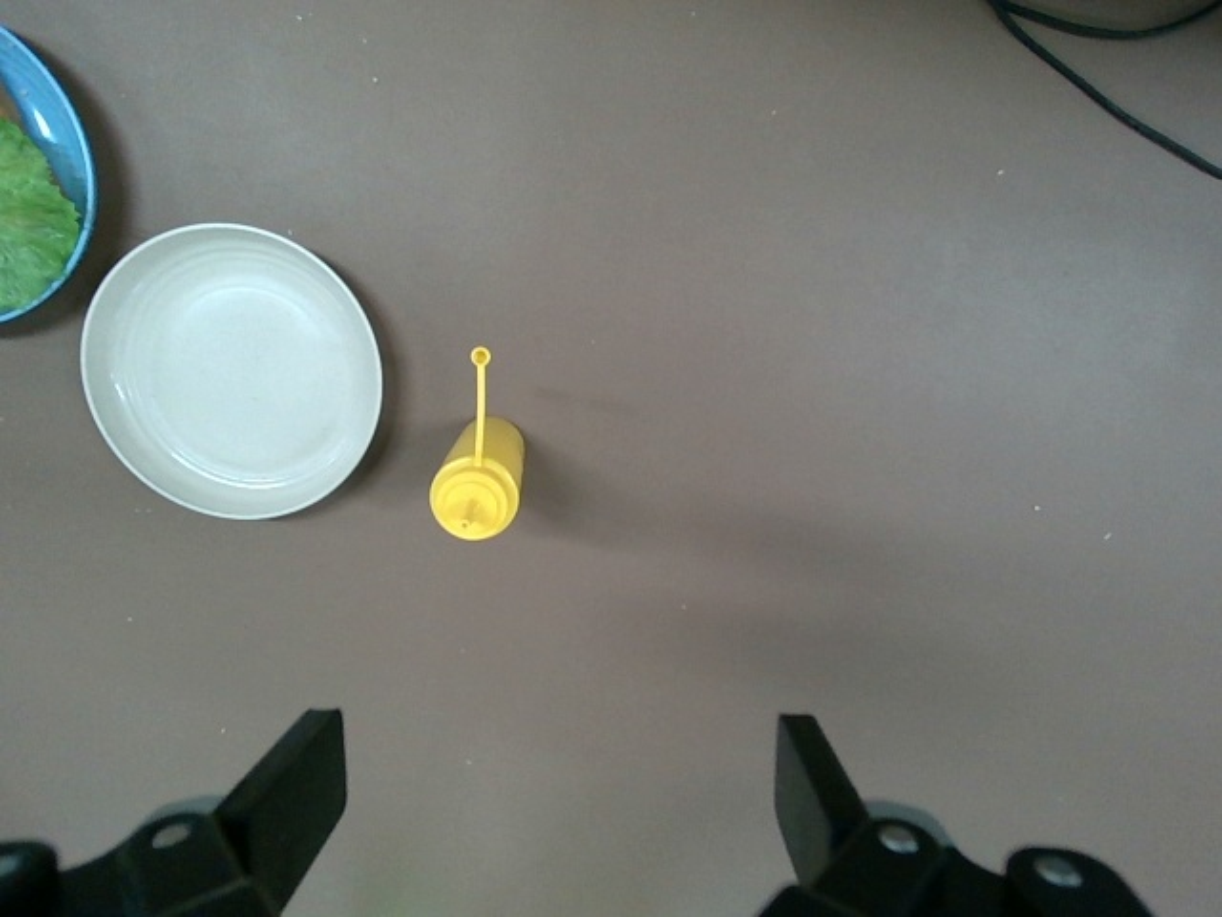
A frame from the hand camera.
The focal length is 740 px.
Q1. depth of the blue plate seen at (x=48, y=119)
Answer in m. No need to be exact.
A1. 0.47 metres

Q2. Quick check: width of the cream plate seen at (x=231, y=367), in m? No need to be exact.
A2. 0.20 metres

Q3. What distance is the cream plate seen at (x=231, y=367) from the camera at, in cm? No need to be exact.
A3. 51 centimetres

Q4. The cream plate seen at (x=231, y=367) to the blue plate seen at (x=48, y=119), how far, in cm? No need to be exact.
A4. 19 centimetres

